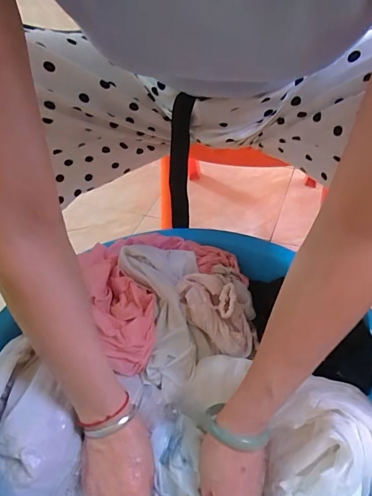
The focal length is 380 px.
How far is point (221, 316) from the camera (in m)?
0.480
